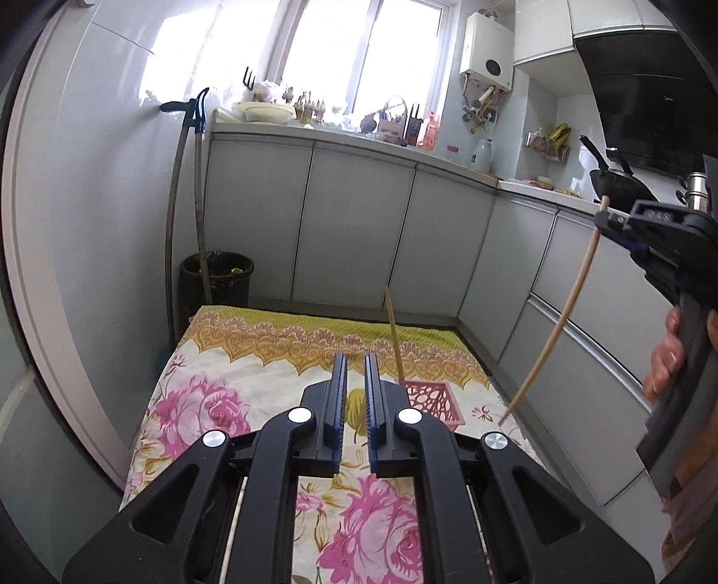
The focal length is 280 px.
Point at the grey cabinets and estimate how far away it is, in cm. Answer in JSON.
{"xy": [359, 234], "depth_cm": 107.3}
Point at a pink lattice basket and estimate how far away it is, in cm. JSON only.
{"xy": [433, 399], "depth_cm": 33.7}
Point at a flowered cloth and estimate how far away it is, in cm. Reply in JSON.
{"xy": [234, 382], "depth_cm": 37.9}
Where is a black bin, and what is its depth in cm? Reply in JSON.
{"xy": [217, 282], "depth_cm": 73.6}
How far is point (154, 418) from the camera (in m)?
0.27
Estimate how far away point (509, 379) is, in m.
0.92
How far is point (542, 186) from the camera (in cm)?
123.9
